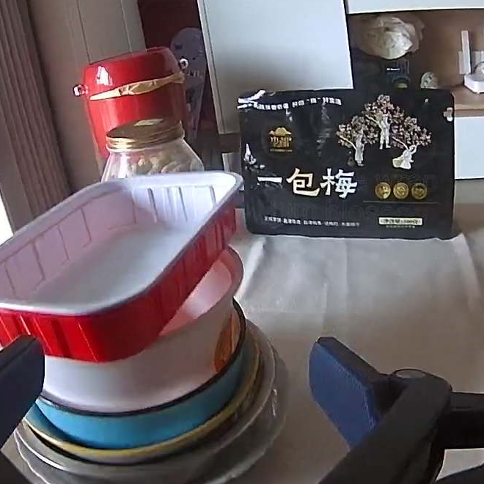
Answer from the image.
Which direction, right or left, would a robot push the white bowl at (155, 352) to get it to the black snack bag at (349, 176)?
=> Right
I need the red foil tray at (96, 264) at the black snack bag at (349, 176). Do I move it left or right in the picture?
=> Right
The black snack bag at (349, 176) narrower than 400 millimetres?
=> Yes
